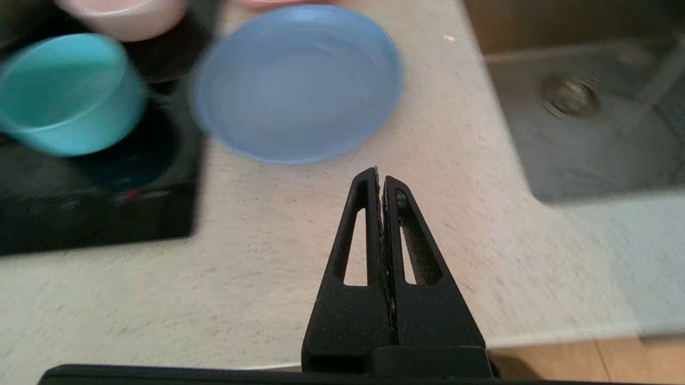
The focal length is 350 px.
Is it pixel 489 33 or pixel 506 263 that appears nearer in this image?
pixel 506 263

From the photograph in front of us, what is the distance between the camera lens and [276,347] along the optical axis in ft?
0.90

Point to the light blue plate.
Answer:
(299, 81)

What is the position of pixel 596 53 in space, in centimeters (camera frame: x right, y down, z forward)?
(28.6, -16.3, 38.3)

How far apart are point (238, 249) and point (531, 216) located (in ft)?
0.87

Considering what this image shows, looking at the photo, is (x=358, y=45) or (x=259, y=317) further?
(x=358, y=45)

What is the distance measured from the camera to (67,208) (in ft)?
1.16

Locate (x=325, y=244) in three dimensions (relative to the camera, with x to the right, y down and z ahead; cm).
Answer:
(-1.5, 4.2, 31.0)

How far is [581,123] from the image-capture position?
34.5cm

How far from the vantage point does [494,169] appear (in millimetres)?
332

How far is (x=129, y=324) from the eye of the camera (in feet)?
0.97

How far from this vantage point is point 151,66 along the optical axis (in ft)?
1.42

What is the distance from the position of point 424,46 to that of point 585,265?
0.951 feet

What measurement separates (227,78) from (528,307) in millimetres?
380

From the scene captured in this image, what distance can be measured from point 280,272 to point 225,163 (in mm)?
137

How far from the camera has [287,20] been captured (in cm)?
43.0

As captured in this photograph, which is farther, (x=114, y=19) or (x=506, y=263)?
(x=114, y=19)

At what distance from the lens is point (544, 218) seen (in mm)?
305
